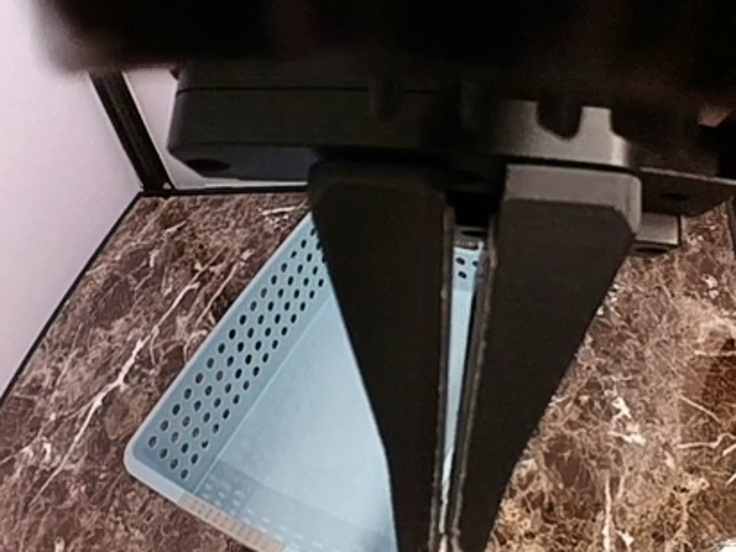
What's the distance to the spot at [231, 230] from the camera position? (Unit: centimeters) Roughly is fine. Reply in plain English.

68 centimeters or so.

From where this photo was taken, how far away is the spot at [49, 221]? (Unit: centimeters) Roughly is fine. Reply in plain English.

It's about 67 centimeters away.

How far into the scene is the spot at [111, 232], counting from the camera? (Unit: centimeters) Roughly is fine. Reply in plain English.

76 centimeters.

Depth estimate for the spot at [61, 167], please. (Unit: centimeters) Roughly is fine. Reply in plain English.

Depth: 68 centimeters.

